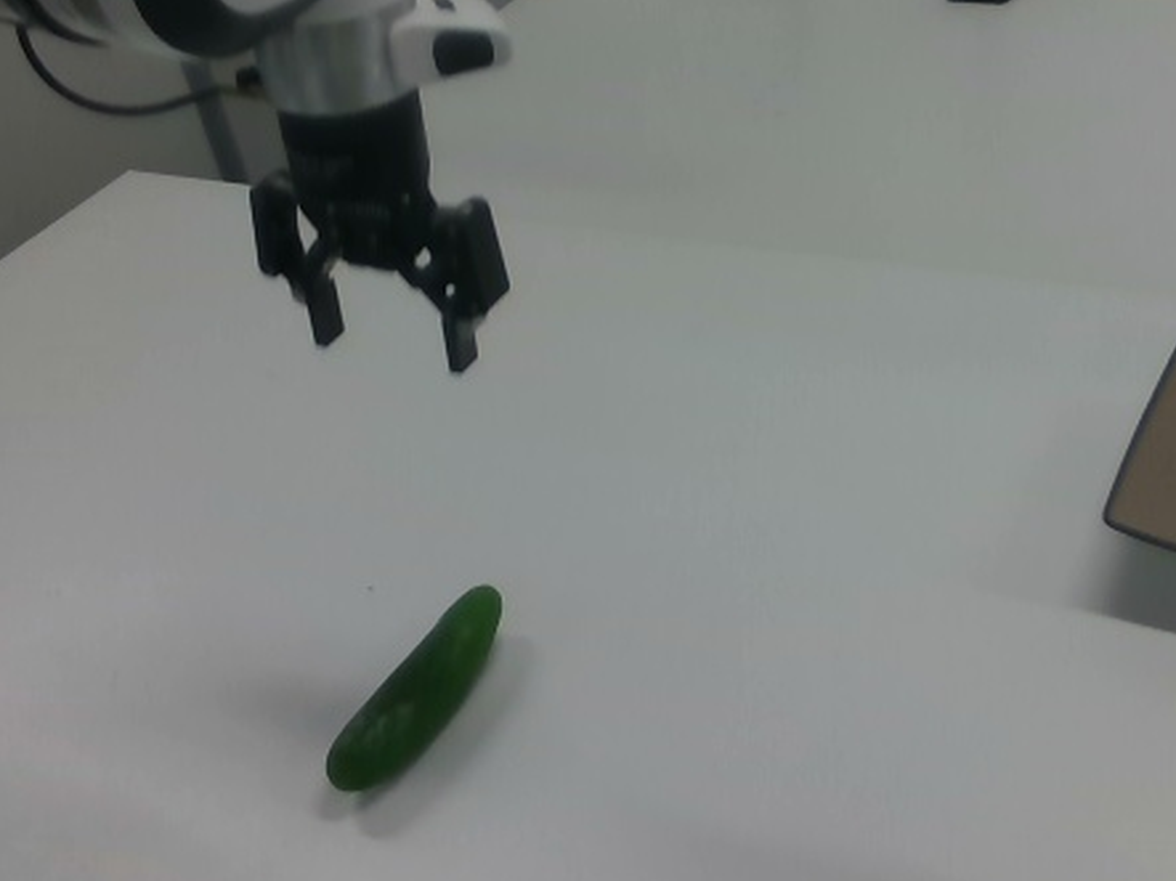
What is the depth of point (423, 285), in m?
0.88
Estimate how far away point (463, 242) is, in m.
0.85
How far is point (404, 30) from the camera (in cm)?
80.6
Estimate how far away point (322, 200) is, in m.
0.85
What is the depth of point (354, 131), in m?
0.82
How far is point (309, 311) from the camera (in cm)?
93.4
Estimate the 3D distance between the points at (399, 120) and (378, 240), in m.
0.07
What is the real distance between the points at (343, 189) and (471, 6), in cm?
11.7
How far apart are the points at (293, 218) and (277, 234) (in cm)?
1.6
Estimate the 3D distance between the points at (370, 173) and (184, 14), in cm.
16.0
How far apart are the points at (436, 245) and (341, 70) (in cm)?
13.2
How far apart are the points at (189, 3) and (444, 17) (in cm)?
15.6
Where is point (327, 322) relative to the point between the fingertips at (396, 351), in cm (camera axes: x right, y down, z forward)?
-4.2, -1.7, 0.8
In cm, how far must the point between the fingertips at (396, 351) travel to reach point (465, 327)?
6.4
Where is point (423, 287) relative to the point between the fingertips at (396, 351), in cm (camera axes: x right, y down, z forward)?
2.3, -3.6, -5.6
